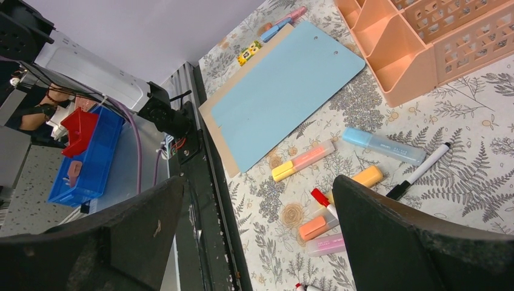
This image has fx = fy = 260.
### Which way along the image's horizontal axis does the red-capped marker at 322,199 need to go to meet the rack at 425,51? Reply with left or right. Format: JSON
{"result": "right"}

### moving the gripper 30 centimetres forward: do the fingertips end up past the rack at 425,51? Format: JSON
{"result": true}

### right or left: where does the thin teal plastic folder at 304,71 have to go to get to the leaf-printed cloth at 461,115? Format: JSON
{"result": "right"}

